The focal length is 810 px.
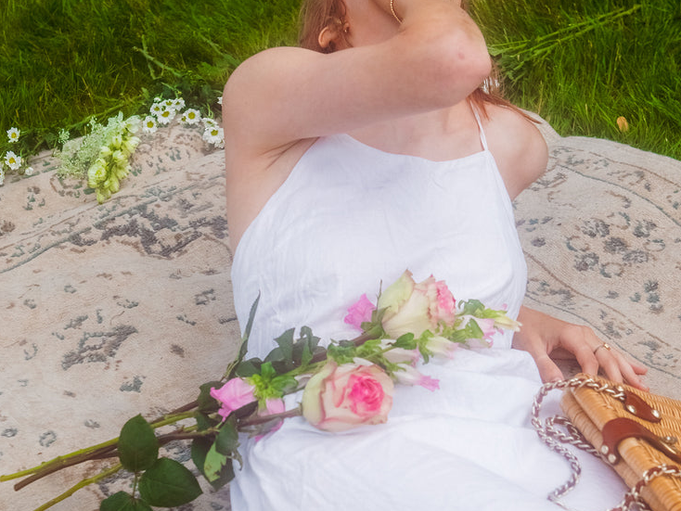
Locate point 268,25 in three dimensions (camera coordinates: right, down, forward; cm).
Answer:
(-34, -107, 380)

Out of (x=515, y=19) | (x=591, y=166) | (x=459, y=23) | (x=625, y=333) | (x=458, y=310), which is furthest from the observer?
(x=515, y=19)

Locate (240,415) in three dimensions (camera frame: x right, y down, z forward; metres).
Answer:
(-0.20, 0.31, 1.57)

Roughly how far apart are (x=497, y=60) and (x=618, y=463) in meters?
2.54

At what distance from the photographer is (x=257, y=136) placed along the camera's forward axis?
175cm

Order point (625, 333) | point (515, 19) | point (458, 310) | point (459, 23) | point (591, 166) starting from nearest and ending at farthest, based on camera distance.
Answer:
point (459, 23) < point (458, 310) < point (625, 333) < point (591, 166) < point (515, 19)

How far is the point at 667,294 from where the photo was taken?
2.63 meters

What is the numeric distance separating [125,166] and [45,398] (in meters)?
1.18

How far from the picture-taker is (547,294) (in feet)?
8.83

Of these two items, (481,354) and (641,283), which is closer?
(481,354)

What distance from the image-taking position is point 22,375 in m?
2.28

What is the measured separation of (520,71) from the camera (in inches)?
144

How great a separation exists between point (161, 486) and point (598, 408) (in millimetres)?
847

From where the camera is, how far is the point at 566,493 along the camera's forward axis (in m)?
1.42

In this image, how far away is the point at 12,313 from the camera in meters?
2.51

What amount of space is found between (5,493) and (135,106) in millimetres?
1930

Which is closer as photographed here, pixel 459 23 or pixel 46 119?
pixel 459 23

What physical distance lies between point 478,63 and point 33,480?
1253 mm

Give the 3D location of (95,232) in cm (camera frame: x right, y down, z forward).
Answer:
(-87, -8, 286)

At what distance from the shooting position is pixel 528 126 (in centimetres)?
217

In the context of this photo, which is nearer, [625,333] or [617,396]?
[617,396]

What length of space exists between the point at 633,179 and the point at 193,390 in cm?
179

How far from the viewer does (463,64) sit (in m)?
1.39
